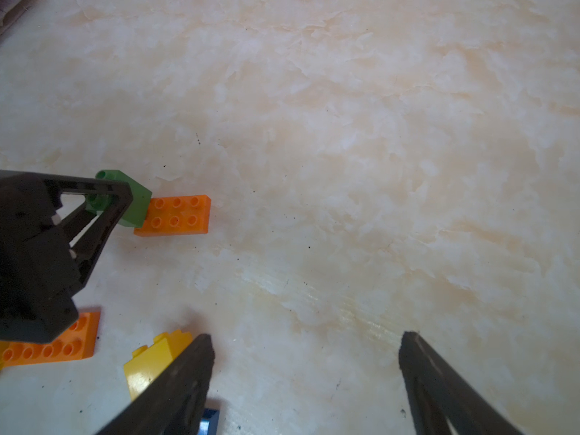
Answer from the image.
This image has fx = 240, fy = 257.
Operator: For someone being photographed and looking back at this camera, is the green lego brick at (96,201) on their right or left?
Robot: right
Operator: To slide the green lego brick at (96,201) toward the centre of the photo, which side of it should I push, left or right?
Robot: left
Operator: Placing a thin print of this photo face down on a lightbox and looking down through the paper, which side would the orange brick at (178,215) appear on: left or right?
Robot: right
